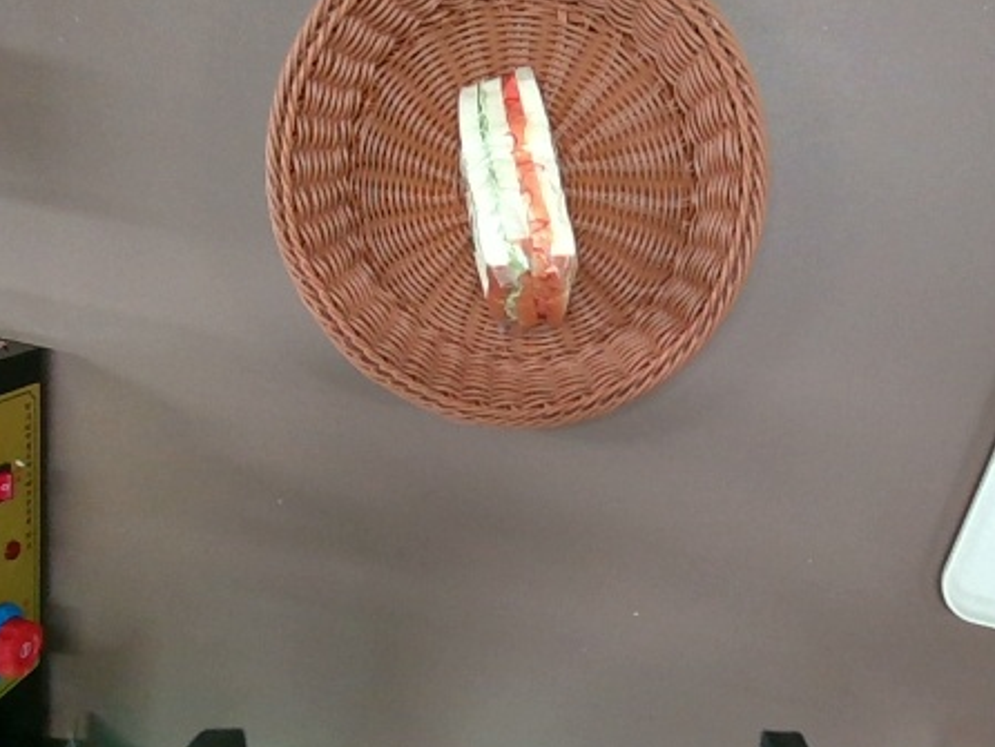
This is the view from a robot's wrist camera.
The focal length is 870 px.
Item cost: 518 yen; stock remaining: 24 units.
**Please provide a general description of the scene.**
A round, brown woven basket containing a sandwich rests on a plain greyish-brown surface. A black and yellow device with red controls is partly visible at the left edge, and part of a white object with a rounded corner appears at the right edge. Two dark tips, probably those of a gripper, are visible at the bottom.

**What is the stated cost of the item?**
518 yen.

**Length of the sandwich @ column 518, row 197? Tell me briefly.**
Around 14.5 centimetres long.

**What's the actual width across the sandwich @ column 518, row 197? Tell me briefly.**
Probably around 5.1 centimetres.

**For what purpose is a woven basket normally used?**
It is normally used to hold, carry or serve items such as food.

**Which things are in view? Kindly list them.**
A woven basket, a sandwich, part of a black and yellow device, part of a white object and two dark tips are in view.

